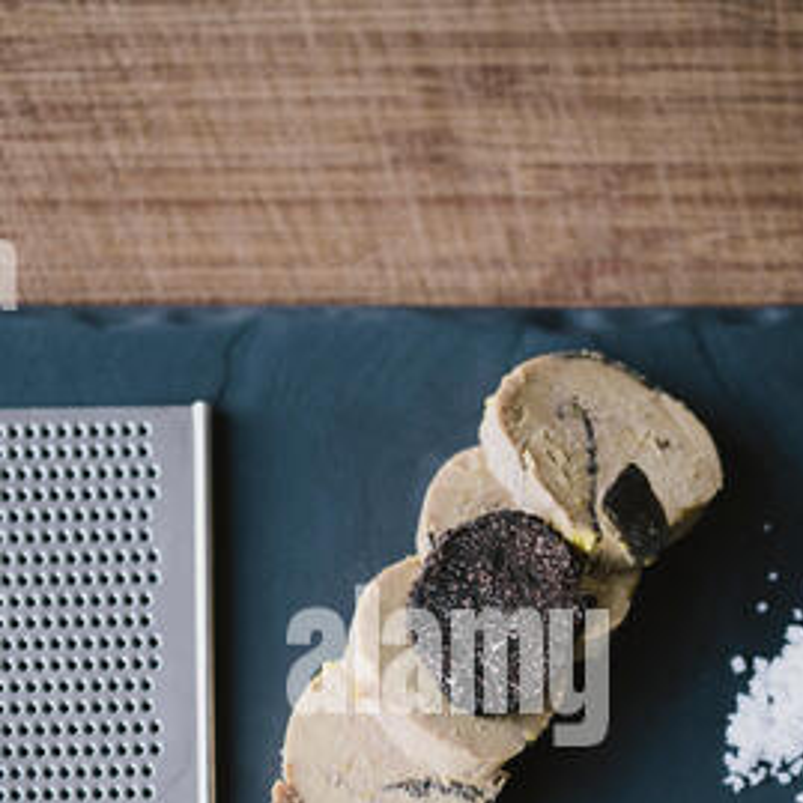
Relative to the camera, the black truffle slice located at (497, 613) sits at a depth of 0.494 meters.
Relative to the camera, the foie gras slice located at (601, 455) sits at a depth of 0.510 meters.
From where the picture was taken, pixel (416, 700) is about 0.498 meters away.
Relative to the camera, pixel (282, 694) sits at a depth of 0.530 meters.
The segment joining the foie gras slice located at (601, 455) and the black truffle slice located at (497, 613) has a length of 0.049 meters.
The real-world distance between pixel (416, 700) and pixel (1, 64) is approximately 0.199 meters.
